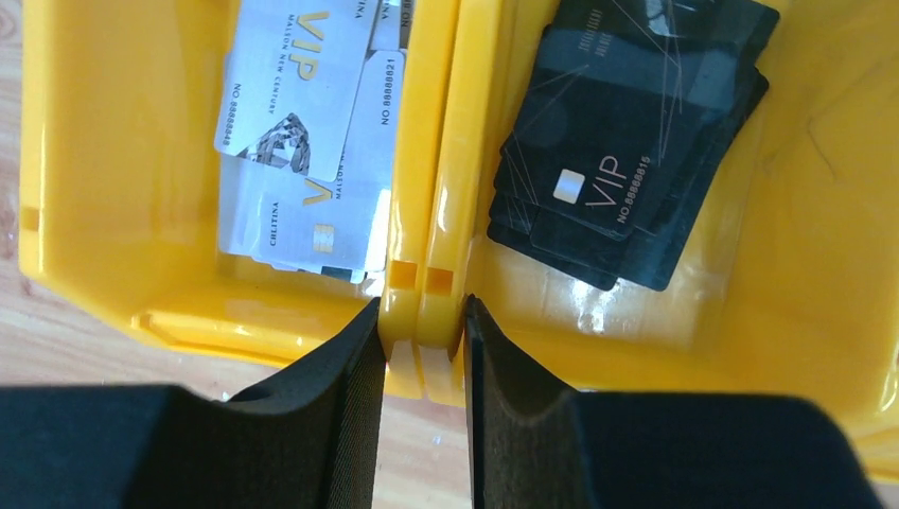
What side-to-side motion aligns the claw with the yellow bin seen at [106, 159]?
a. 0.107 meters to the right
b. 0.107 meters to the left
b. 0.107 meters to the left
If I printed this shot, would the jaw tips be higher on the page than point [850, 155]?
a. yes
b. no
b. no
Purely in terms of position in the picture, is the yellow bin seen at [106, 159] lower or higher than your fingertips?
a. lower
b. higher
b. higher
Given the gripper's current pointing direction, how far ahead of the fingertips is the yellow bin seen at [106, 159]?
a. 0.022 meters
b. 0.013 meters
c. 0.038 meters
c. 0.038 meters
